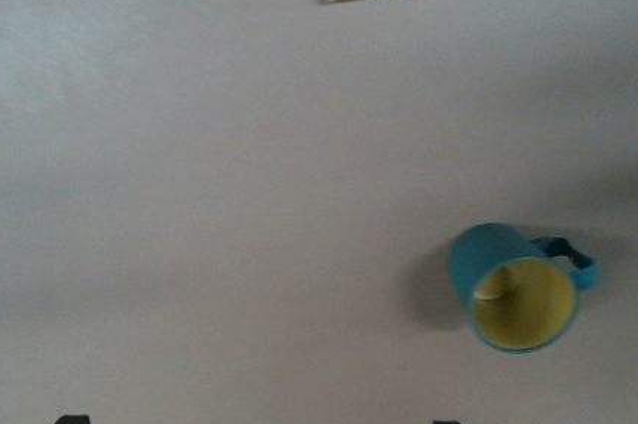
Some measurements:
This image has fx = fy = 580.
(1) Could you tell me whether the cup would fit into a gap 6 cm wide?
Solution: no
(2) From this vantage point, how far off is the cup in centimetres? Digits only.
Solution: 50.4
